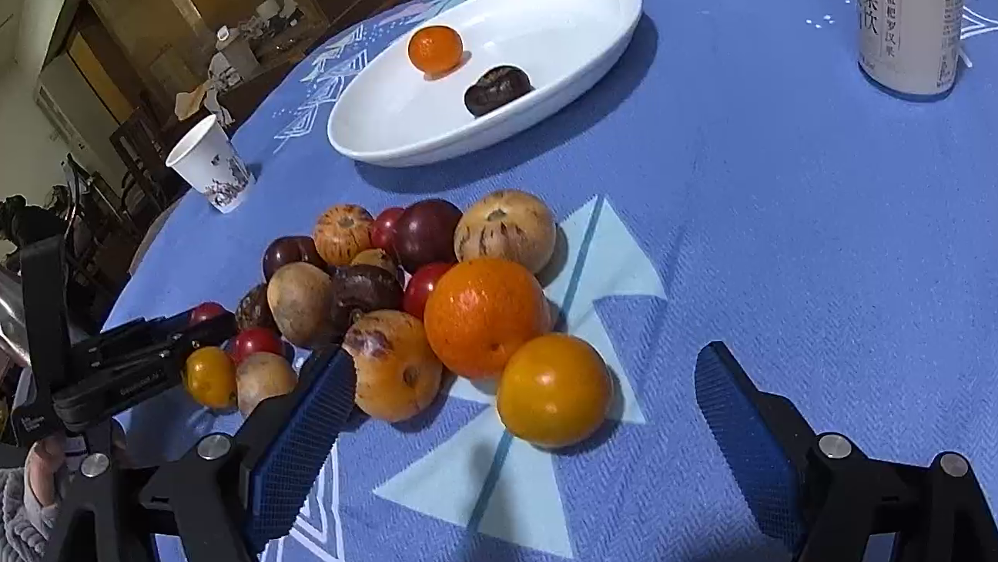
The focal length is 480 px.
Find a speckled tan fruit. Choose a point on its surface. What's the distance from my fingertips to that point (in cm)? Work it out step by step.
Where the fingertips would meet: pixel (531, 351), depth ~ 12.9 cm
Speckled tan fruit: pixel (509, 225), depth ~ 19.5 cm
Forward = object depth - fingertip depth = 19.5 - 12.9 = 6.6 cm
Right of the fingertips ~ -0.9 cm
Down from the fingertips ~ -3.4 cm
Straight-line distance = sqrt(forward**2 + right**2 + down**2) = sqrt(6.6**2 + (-0.9)**2 + (-3.4)**2) = 7.5 cm
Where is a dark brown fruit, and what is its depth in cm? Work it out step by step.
Location: (500, 85)
Opposite edges: (464, 103), (525, 73)
Size in the image = sqrt((525 - 464)**2 + (103 - 73)**2) = 68 px
True size ~ 4.3 cm
Distance = focal length * true size / size in the image = 480 * 4.3 / 68 = 30.4 cm
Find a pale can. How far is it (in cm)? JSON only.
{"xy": [907, 41], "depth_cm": 16.9}
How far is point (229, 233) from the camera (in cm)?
38.4
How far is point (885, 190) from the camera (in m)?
0.166
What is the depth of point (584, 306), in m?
0.193
